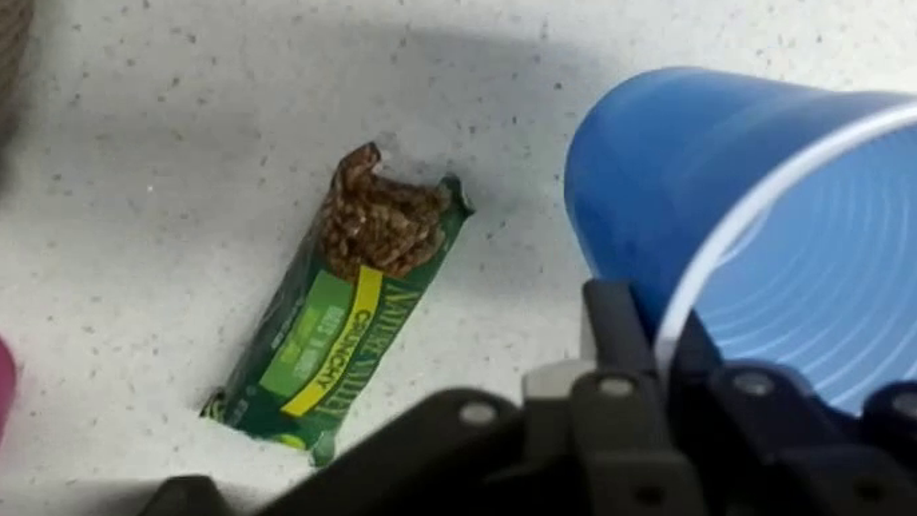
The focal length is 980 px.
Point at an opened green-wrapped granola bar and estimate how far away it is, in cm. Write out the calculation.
Position in the image: (338, 306)
Opposite edges: (286, 271), (400, 334)
Apparent span = √((400 - 286)² + (334 - 271)²) = 130 px
Physical span ≈ 4.3 cm
Distance = focal length · physical span / apparent span = 980 · 4.3 / 130 = 32.4 cm
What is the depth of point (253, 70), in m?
0.300
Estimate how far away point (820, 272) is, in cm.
21.9
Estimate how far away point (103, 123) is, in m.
0.306
